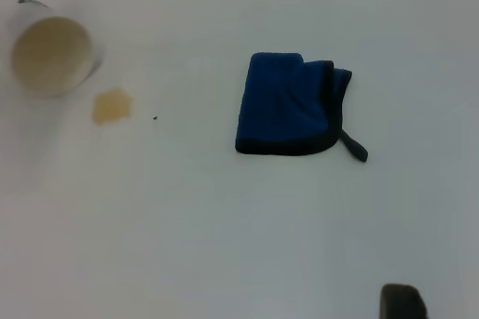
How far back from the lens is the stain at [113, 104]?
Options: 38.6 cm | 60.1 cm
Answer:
60.1 cm
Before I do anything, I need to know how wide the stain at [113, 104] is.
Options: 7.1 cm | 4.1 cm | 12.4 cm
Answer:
4.1 cm
